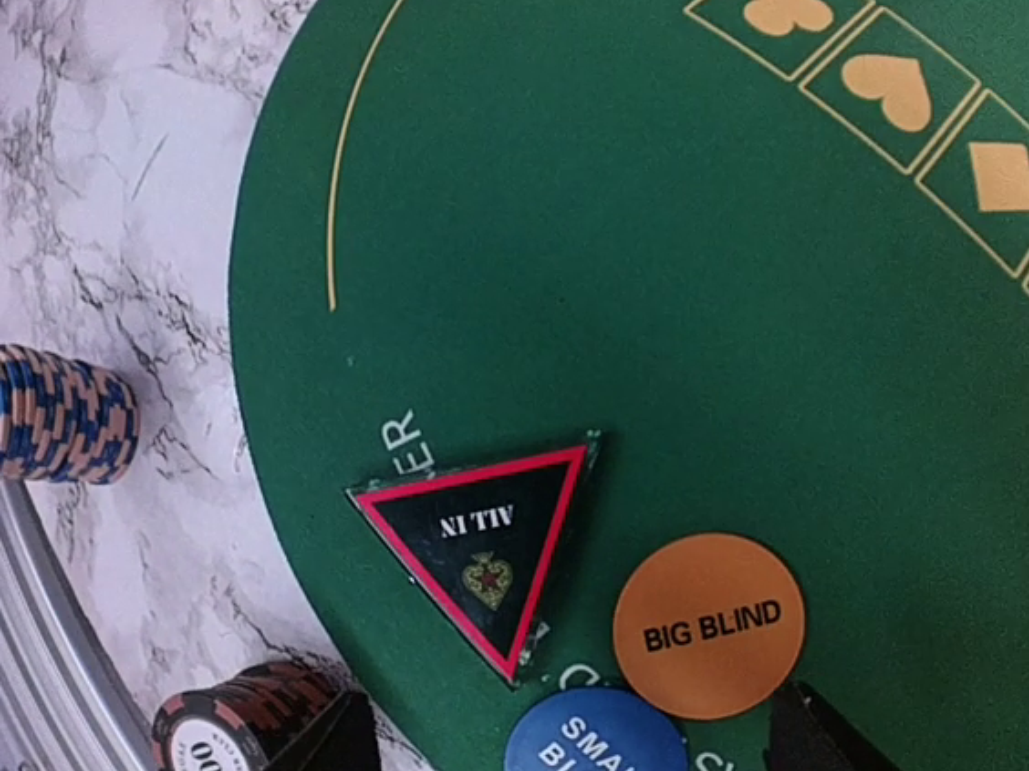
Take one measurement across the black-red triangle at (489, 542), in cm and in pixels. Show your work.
Actual size ≈ 5.1 cm
Edges: (473, 470), (518, 669)
Apparent size = sqrt((518 - 473)^2 + (669 - 470)^2) = 204 px
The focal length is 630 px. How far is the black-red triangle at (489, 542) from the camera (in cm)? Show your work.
Depth = focal length * actual size / apparent size = 630 * 5.1 / 204 = 15.8 cm
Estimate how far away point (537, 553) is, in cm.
14.8
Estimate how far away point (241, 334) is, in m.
0.175
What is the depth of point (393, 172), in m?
0.176
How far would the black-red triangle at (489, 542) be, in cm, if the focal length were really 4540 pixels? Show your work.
Depth = focal length * actual size / apparent size = 4540 * 5.1 / 204 = 113.5 cm
